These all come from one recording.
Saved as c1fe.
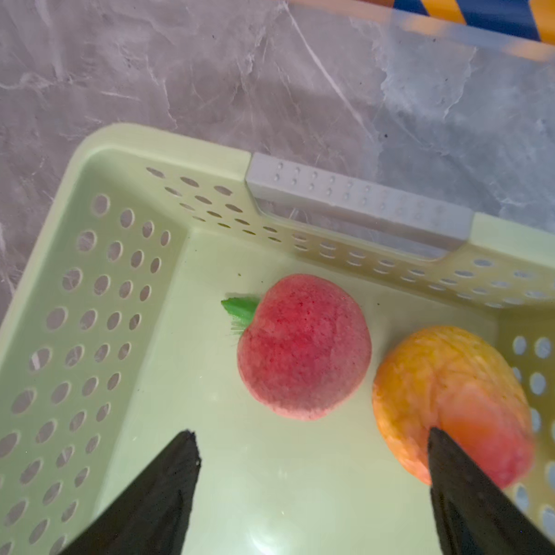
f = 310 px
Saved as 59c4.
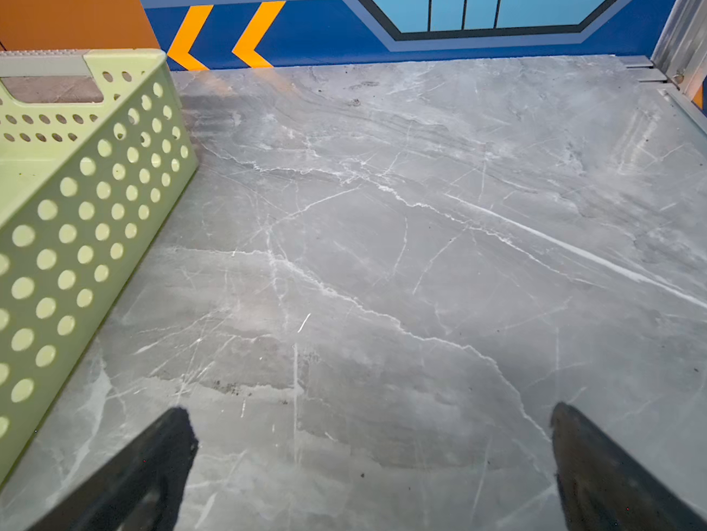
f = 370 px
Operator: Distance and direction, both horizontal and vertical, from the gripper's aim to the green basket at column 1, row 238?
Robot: left by 6.0 inches and up by 0.6 inches
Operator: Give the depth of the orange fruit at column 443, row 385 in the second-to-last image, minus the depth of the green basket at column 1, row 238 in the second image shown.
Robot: -1.2 inches
